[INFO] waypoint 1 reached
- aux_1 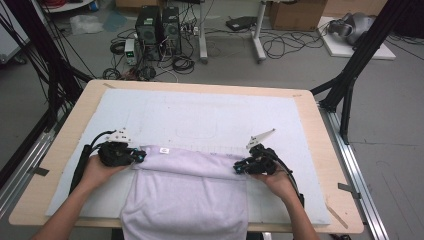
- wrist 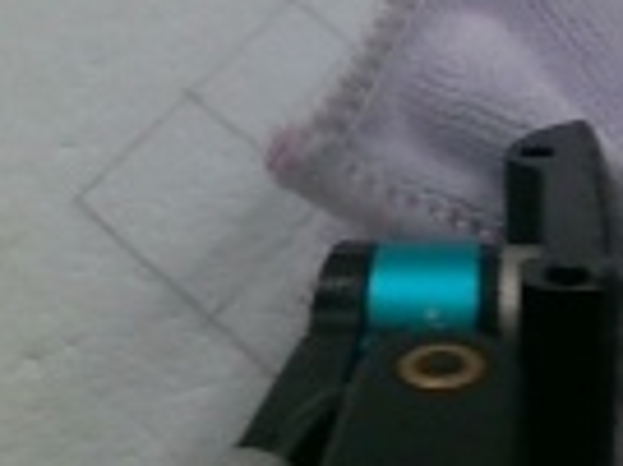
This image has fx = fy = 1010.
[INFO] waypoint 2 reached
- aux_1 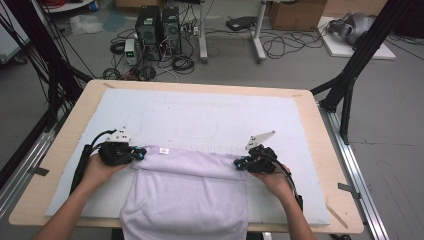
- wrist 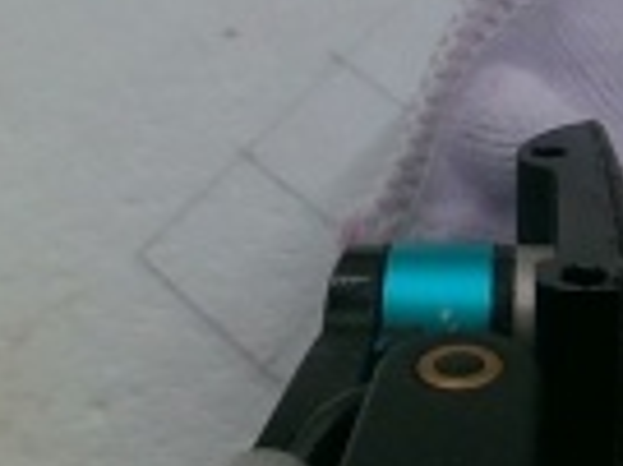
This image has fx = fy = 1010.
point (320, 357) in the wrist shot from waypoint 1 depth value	3.2 inches
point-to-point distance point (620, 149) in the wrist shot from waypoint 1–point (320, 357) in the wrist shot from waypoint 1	1.9 inches
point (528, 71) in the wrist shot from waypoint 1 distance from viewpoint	4.6 inches
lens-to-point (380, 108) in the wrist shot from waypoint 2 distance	5.6 inches
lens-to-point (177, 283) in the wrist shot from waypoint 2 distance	5.4 inches
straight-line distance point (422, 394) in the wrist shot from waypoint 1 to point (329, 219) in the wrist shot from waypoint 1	1.9 inches
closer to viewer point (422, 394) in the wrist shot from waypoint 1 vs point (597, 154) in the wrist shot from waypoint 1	point (422, 394) in the wrist shot from waypoint 1
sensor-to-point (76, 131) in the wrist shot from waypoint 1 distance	5.4 inches
